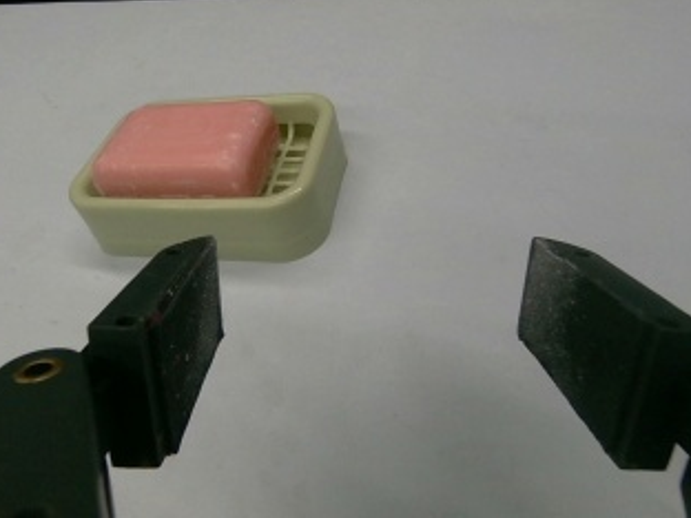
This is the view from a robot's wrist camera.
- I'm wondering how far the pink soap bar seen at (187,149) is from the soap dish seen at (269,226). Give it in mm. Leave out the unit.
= 51
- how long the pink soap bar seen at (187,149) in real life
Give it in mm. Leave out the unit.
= 79
